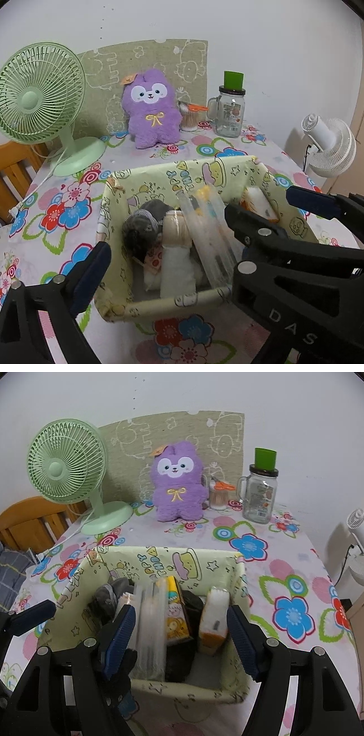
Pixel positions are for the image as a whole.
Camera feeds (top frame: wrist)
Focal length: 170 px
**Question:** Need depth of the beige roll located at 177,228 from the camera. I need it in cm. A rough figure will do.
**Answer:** The camera is separated from the beige roll located at 177,228 by 17 centimeters.

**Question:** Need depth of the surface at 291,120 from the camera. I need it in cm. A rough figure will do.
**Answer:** The camera is separated from the surface at 291,120 by 64 centimeters.

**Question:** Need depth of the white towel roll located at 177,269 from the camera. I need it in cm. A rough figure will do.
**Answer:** The camera is separated from the white towel roll located at 177,269 by 15 centimeters.

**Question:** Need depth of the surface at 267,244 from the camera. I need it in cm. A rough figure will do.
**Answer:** The camera is separated from the surface at 267,244 by 7 centimeters.

